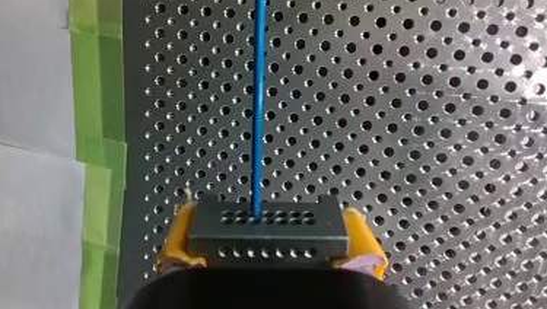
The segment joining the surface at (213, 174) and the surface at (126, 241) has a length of 11.7 centimetres.
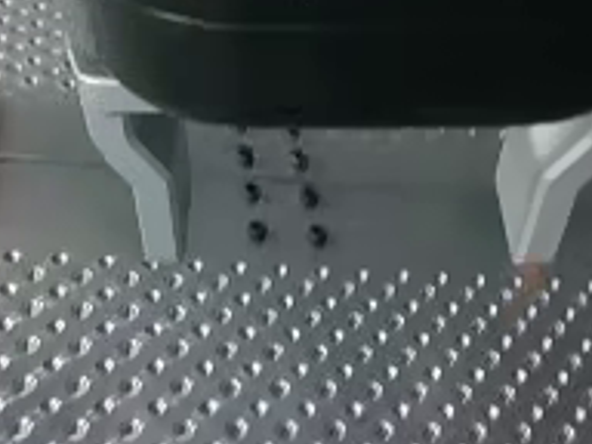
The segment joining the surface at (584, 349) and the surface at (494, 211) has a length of 9.7 centimetres.
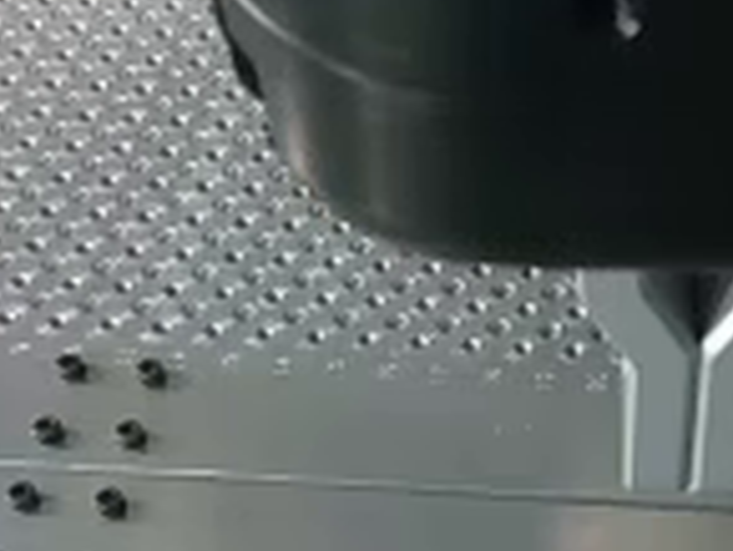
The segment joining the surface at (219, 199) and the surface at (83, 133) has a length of 7.5 centimetres.
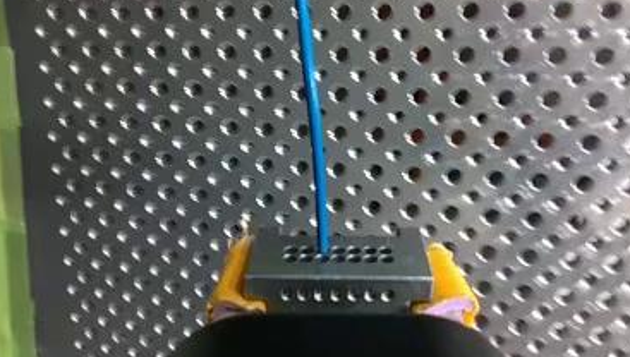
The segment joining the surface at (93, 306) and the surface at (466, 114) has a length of 26.2 centimetres.
